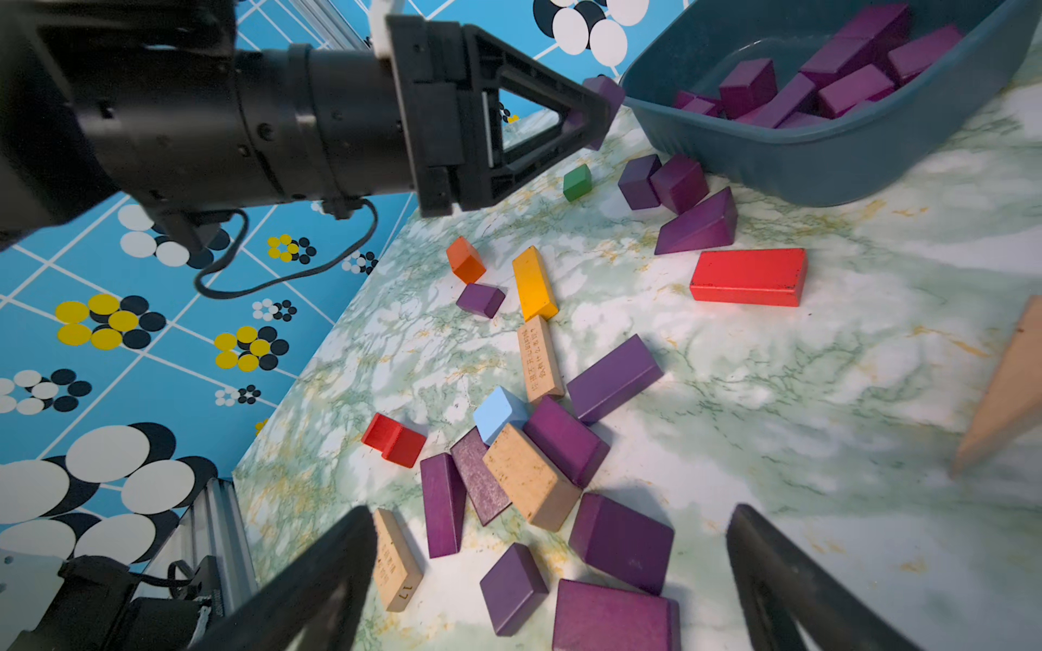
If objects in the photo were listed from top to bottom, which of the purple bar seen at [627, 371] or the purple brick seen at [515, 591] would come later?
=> The purple brick.
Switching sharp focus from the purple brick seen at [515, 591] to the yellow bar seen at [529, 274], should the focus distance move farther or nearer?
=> Farther.
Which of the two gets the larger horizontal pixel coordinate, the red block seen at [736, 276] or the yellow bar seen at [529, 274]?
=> The red block.
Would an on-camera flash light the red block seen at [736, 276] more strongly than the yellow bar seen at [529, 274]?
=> Yes.
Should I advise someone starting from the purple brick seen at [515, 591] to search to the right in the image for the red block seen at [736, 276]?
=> Yes.
